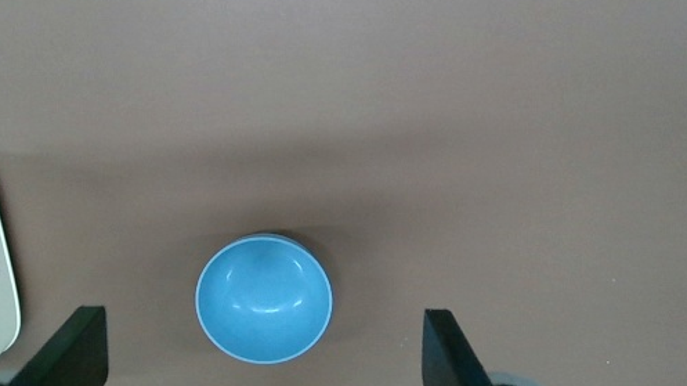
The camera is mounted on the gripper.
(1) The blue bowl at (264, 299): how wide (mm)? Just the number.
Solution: 131
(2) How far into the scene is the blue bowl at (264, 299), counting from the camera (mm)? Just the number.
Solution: 570
